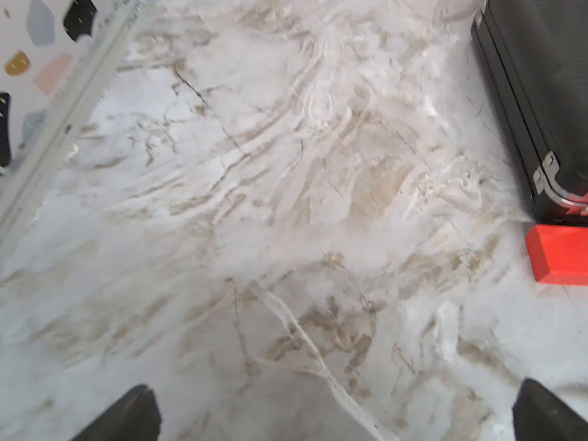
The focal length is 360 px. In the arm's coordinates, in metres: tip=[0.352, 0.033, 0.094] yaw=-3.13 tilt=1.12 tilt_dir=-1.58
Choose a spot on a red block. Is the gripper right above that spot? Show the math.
Red block: at (583, 256)
Where the gripper would land: (327, 437)
Gap right in the picture ≈ 0.144 m
Gap up in the picture ≈ 0.080 m
Picture right, in the arm's axes = (cos(yaw), sin(yaw)) = (cos(-3.13), sin(-3.13)) = (-1.000, -0.012)
Picture up, in the arm's axes = (-sin(yaw), cos(yaw)) = (0.012, -1.000)
Move = gap right × picture right + gap up × picture up = 0.144 × (-1.000, -0.012) + 0.080 × (0.012, -1.000) = (-0.143, -0.082) m
Target = tip + move = (0.352, 0.033) + (-0.143, -0.082) = (0.209, -0.049) m
Distance to move = √((-0.143)² + (-0.082)²) = 0.165 m
Lined up (within 0.02 m)? 0.165 ≥ 0.02, so no
